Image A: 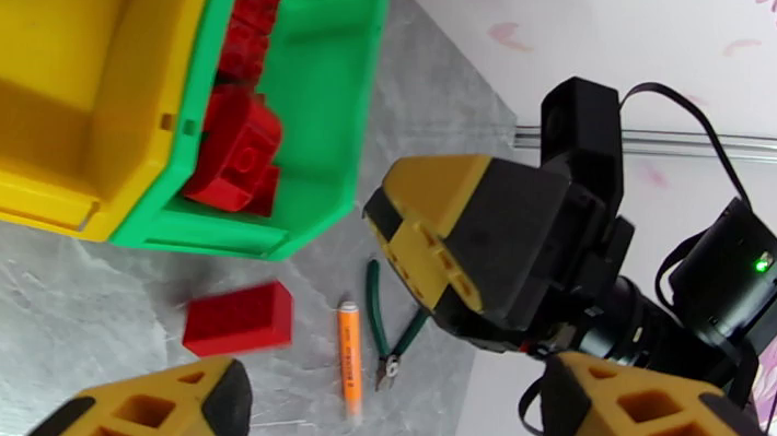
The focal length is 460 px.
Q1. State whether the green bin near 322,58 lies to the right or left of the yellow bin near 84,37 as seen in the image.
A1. right

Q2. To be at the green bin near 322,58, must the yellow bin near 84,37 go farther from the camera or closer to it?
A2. farther

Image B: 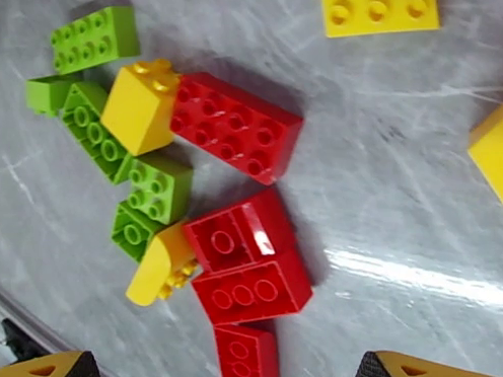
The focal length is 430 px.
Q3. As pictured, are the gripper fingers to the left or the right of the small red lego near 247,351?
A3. left

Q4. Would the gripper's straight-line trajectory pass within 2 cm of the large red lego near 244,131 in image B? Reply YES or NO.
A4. YES

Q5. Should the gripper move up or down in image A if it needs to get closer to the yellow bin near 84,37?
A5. up

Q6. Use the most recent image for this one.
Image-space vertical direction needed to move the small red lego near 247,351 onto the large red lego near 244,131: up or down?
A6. up

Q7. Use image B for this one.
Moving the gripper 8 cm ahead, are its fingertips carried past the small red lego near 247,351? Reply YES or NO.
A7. NO

